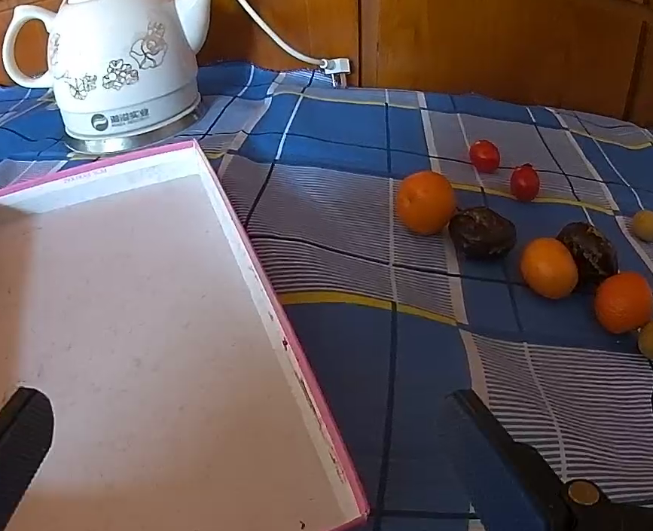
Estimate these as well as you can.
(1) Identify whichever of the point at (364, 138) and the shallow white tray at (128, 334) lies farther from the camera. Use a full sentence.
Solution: Of the point at (364, 138) and the shallow white tray at (128, 334), the one farther from the camera is the point at (364, 138).
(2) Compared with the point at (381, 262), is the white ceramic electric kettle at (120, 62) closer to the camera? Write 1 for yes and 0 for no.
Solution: 0
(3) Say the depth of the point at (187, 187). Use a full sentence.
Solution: The camera is separated from the point at (187, 187) by 0.337 metres.
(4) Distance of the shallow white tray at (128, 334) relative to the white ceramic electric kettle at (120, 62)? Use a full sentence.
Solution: The distance of the white ceramic electric kettle at (120, 62) from the shallow white tray at (128, 334) is about 0.259 metres.
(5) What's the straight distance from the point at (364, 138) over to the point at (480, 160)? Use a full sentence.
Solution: Measured in 3D, the distance from the point at (364, 138) to the point at (480, 160) is 0.109 metres.
